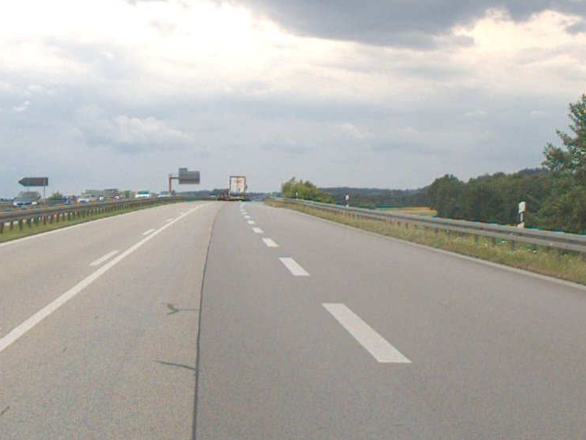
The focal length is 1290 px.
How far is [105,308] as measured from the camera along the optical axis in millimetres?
16041

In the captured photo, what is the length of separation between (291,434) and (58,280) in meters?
13.2

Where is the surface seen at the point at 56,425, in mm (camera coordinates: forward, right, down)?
(8169, -1509, 1244)

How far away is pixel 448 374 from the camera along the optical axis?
421 inches

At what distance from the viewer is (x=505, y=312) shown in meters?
16.1

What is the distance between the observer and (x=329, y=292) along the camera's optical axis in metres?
18.8

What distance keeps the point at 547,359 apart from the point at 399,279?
10.5 m

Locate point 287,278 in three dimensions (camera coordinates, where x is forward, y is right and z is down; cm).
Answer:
(2153, -11, 93)

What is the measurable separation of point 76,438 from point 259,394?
2.15m

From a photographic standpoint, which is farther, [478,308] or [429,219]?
[429,219]

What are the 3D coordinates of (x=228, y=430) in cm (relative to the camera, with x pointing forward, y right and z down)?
(812, -41, 126)

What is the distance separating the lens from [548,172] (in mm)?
46050

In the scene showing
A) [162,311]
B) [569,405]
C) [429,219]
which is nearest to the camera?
[569,405]

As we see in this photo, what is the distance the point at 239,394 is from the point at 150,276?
12.5m

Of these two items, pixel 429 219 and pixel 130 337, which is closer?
pixel 130 337

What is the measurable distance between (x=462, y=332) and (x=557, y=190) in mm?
32110

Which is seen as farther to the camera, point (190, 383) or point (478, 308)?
point (478, 308)

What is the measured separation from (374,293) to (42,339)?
24.3ft

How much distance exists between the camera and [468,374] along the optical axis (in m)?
10.8

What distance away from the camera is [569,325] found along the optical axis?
1479 cm

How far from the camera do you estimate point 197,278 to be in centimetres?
2123

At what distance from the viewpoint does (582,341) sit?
44.0ft

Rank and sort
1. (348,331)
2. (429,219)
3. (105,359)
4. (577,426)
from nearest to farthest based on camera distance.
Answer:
(577,426), (105,359), (348,331), (429,219)
